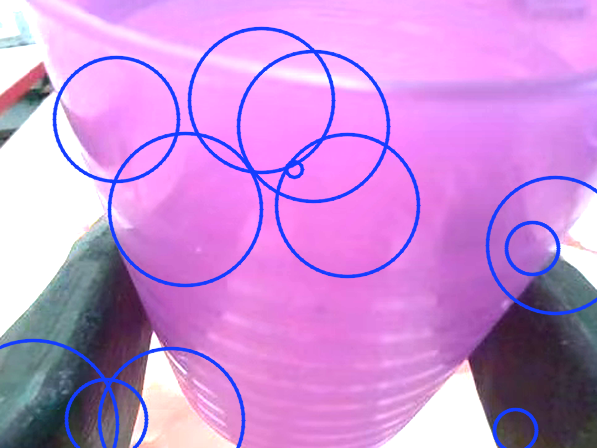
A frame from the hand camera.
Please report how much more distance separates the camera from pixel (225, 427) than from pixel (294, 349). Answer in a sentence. Pixel (225, 427) is 3.3 cm farther back.
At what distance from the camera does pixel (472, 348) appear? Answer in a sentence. It's 7.8 cm away.
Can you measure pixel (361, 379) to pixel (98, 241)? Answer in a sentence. It comes to 4.2 cm.
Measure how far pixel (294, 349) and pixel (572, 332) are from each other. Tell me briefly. ~3.5 cm
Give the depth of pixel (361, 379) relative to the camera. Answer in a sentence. I'd estimate 6.9 cm.
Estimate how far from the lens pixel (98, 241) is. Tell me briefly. Depth: 7.3 cm.
